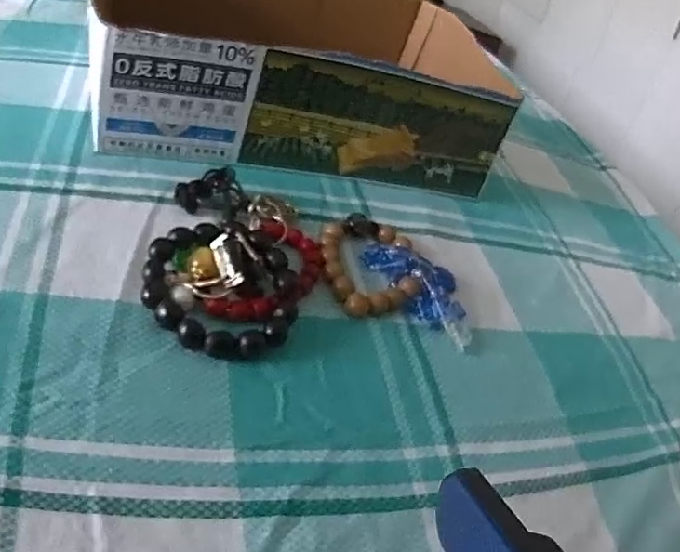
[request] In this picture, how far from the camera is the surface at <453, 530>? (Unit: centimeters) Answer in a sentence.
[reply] The surface at <453, 530> lies at roughly 10.5 cm from the camera.
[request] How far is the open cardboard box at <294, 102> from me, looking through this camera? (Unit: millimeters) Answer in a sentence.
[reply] The camera sees the open cardboard box at <294, 102> at a depth of 326 mm.
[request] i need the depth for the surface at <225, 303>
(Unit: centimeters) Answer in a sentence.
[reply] The surface at <225, 303> sits 24.3 cm from the camera.
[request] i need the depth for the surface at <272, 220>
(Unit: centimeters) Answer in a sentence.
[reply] From the viewpoint of this photo, the surface at <272, 220> is 30.2 cm away.
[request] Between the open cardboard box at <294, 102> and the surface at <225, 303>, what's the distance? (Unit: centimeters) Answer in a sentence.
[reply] The distance separating the open cardboard box at <294, 102> and the surface at <225, 303> is roughly 14.2 cm.
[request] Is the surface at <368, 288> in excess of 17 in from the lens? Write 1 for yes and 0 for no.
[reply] 0
